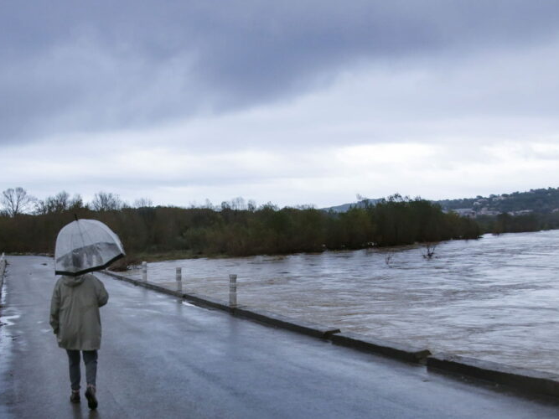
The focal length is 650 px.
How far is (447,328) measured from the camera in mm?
12475

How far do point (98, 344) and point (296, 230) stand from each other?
55769 millimetres

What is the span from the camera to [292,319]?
13.4 meters

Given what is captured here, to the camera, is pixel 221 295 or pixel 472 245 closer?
pixel 221 295

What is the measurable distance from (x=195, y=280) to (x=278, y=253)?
3190cm

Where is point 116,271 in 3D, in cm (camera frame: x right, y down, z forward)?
(-980, 370, 3854)

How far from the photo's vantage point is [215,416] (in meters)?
6.62

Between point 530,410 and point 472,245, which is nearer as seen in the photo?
point 530,410

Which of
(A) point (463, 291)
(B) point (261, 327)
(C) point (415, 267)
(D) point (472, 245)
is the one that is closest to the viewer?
(B) point (261, 327)

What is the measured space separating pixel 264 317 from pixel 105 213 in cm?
6127

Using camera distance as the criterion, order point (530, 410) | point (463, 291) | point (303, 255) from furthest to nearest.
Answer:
point (303, 255)
point (463, 291)
point (530, 410)

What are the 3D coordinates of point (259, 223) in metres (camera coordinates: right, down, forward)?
(-1.89, 1.30, 60.60)

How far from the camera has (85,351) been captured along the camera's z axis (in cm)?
692

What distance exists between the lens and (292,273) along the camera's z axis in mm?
31435

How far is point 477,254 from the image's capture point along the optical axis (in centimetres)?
4873

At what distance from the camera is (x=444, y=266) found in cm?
3512

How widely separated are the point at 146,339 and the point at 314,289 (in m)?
10.9

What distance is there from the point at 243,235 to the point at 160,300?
39919mm

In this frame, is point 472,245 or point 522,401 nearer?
point 522,401

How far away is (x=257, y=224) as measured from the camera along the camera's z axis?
199 ft

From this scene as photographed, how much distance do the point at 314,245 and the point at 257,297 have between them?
44113mm

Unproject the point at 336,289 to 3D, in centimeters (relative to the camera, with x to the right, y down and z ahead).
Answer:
(191, 270, 2197)

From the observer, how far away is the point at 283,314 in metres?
15.1
